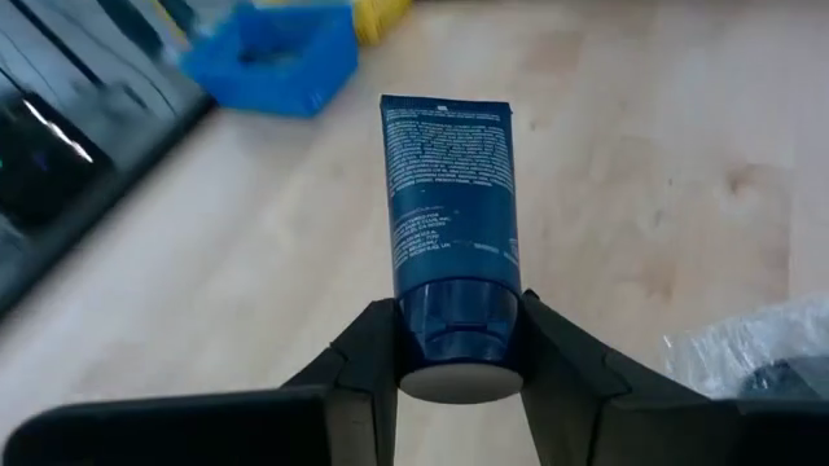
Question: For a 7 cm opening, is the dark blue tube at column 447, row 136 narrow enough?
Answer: Yep.

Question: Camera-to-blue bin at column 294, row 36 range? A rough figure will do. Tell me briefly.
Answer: Close to 45 cm.

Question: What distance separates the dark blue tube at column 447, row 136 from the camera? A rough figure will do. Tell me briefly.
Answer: Its depth is about 11 cm.

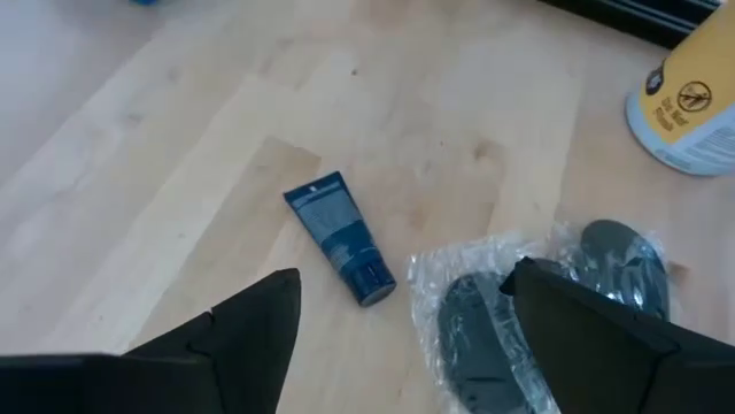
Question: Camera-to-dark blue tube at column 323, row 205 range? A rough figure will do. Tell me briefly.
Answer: Close to 26 cm.

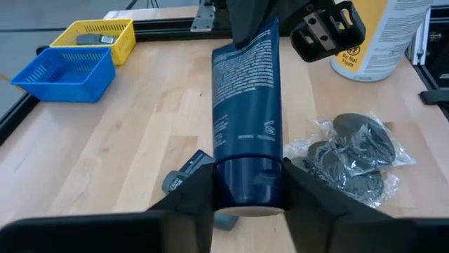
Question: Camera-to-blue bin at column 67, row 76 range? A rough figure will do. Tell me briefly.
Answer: Close to 50 cm.

